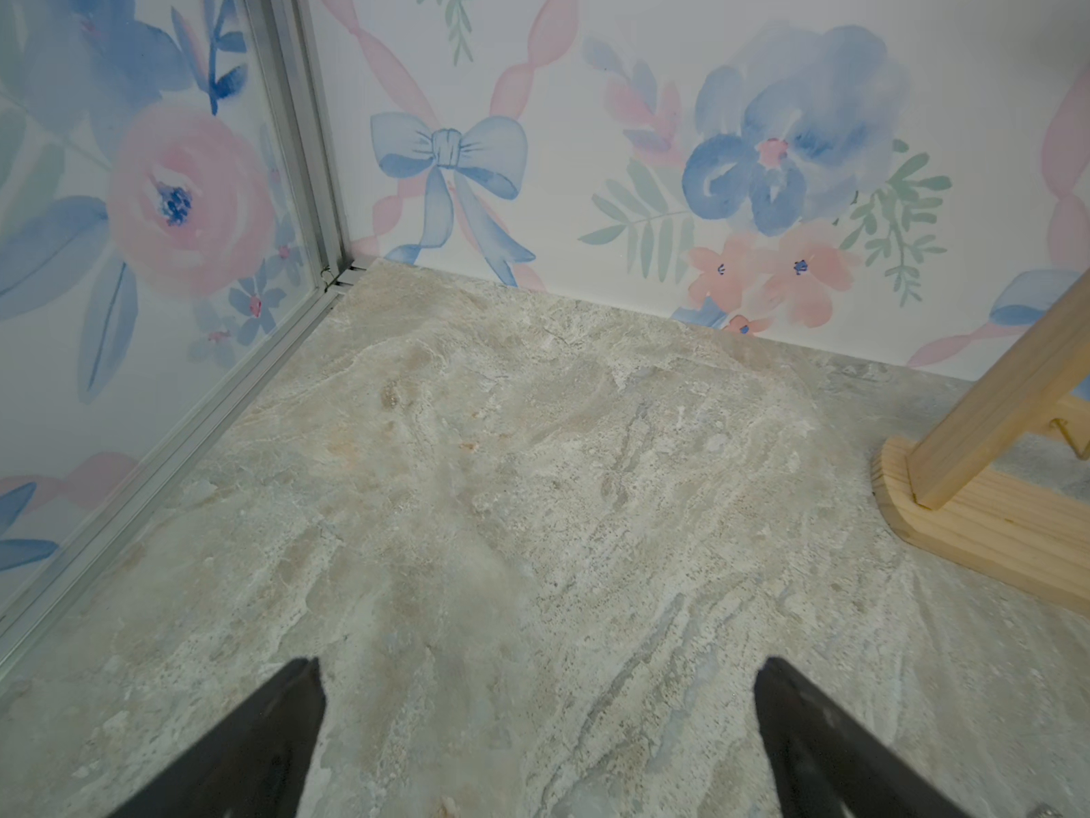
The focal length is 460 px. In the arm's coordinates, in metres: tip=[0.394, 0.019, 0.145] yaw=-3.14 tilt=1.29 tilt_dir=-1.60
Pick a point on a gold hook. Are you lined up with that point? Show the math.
Gold hook: at (1056, 423)
Spot straight below the gripper: (507, 803)
Error right in the image ~ 0.294 m
Error up in the image ~ 0.149 m
Image right, in the arm's axes = (cos(yaw), sin(yaw)) = (cos(-3.14), sin(-3.14)) = (-1.000, -0.002)
Image up, in the arm's axes = (-sin(yaw), cos(yaw)) = (0.002, -1.000)
Move = error right * image right + error up * image up = 0.294 * (-1.000, -0.002) + 0.149 * (0.002, -1.000) = (-0.294, -0.150) m
Goal = tip + move = (0.394, 0.019) + (-0.294, -0.150) = (0.100, -0.131) m
Distance to move = sqrt((-0.294)**2 + (-0.150)**2) = 0.330 m
Lined up (within 0.02 m)? 0.330 >= 0.02, so no
